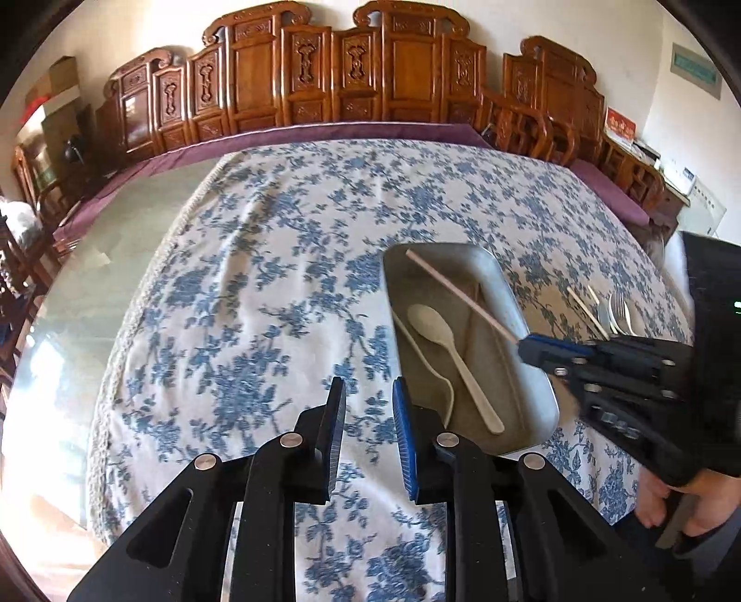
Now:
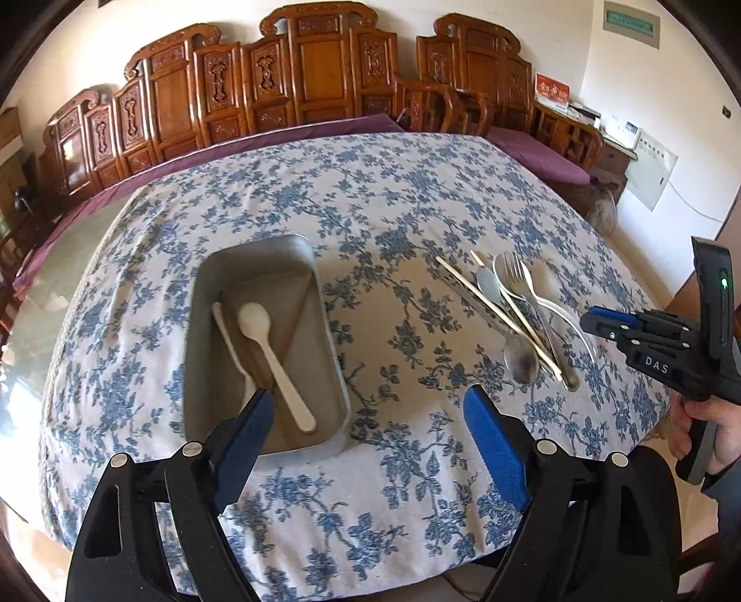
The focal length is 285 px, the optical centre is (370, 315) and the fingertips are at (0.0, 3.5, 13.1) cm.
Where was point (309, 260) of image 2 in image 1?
[484, 273]
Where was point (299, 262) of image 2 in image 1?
[472, 273]
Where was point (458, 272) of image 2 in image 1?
[583, 304]
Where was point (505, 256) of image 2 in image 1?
[616, 296]
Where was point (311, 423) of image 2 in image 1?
[500, 426]
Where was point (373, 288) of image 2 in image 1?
[526, 307]
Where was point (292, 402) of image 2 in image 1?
[482, 407]
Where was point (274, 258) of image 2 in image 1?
[448, 263]
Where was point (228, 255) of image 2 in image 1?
[406, 250]
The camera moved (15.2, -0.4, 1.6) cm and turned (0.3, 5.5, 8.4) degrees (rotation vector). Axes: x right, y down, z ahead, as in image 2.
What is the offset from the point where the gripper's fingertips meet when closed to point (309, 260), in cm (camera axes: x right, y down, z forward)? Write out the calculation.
Same point in image 1: (484, 273)
Lens distortion: small
With the camera's turn undone = (484, 273) rotated by (-0.3, -5.5, -8.4) degrees = (446, 262)
Parallax in x = 446 - 309 = 137 px
Pixels from centre = 446 - 370 = 76 px
Depth = (focal length × move right - pixels from centre × move ahead) / parallax = (285 × 15.2 - 76 × 1.6) / 137 = (4332 - 121.6) / 137 = 4210.4 / 137 = 30.7 cm
Right of the camera ≈ -6.8 cm
Down from the camera ≈ -6.0 cm
From the fingertips = (right, down, depth) - fingertips = (-6.8, -6.0, 30.7) - (0.0, 3.5, 13.1) = (-6.8, -9.5, 17.6) cm
Would the fingertips close on that exact spot? no
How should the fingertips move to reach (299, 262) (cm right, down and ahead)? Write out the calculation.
Same point in image 1: (472, 273)
Lens distortion: small
With the camera's turn undone = (472, 273) rotated by (-0.3, -5.5, -8.4) degrees = (435, 264)
Parallax in x = 435 - 299 = 136 px
Pixels from centre = 435 - 370 = 65 px
Depth = (focal length × move right - pixels from centre × move ahead) / parallax = (285 × 15.2 - 65 × 1.6) / 136 = (4332 - 104) / 136 = 4228 / 136 = 31.1 cm
Right of the camera ≈ -8.0 cm
Down from the camera ≈ -5.9 cm
From the fingertips = (right, down, depth) - fingertips = (-8.0, -5.9, 31.1) - (0.0, 3.5, 13.1) = (-8.0, -9.4, 18.0) cm
Would the fingertips close on that exact spot? no
